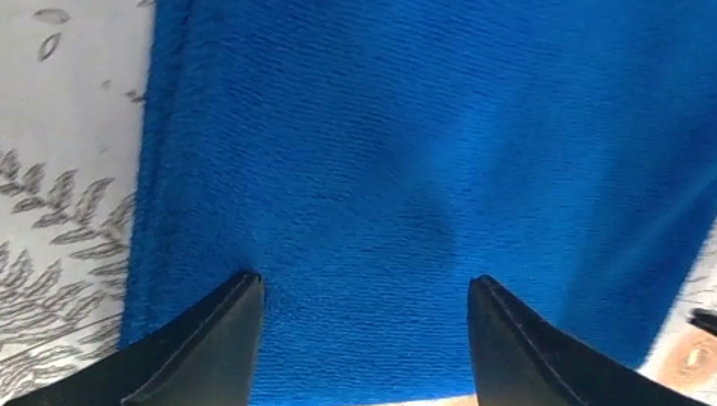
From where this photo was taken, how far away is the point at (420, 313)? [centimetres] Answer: ~17 cm
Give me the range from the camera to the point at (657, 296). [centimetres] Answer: ~20 cm
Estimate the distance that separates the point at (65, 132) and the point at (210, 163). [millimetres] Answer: ~27 mm
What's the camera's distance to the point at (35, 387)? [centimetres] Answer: ~15 cm
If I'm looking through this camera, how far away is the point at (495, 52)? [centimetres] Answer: ~14 cm
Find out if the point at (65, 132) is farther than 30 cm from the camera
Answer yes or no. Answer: No
